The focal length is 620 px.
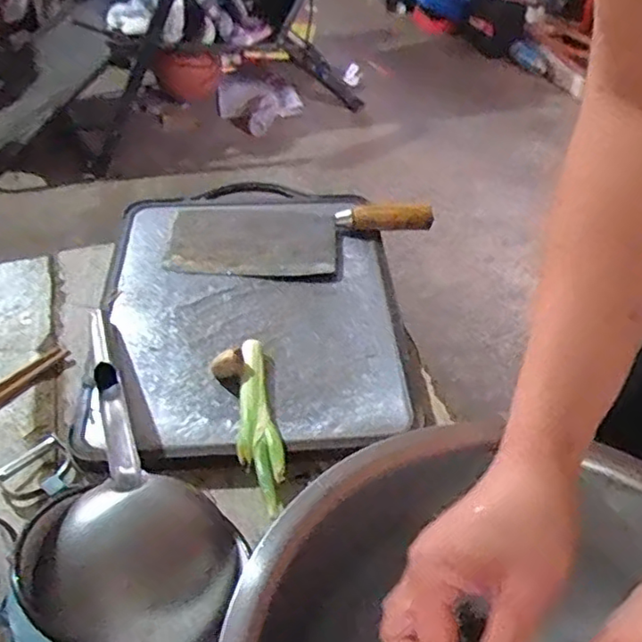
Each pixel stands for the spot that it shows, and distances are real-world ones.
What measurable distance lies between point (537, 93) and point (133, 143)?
1.38m

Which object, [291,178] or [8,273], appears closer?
[8,273]

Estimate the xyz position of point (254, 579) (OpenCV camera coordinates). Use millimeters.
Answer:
(-37, 145, 346)

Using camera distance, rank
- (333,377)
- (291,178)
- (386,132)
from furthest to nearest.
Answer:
1. (386,132)
2. (291,178)
3. (333,377)

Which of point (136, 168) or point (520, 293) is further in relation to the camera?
point (136, 168)

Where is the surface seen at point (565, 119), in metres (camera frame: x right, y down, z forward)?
(0.800, -0.660, 2.014)

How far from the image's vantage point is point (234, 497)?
502mm

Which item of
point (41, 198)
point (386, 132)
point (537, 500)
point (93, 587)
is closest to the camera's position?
point (537, 500)

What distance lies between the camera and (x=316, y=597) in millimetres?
396

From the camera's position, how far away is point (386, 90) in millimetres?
2188

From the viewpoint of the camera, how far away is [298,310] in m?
0.63

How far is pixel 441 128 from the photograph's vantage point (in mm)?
2046

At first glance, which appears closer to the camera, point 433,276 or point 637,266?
point 637,266

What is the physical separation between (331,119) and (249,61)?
44.2 centimetres

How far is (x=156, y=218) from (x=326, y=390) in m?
0.32

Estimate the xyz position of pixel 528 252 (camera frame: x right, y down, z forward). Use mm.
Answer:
(518, -171, 1541)

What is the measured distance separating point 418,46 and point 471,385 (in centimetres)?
166.6

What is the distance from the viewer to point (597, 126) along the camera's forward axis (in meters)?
0.33

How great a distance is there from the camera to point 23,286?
0.66m

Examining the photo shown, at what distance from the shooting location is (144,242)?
69.7 cm

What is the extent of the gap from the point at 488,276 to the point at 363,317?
36.17 inches

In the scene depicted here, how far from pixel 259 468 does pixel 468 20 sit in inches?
94.13

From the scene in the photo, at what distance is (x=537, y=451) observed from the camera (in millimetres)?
312
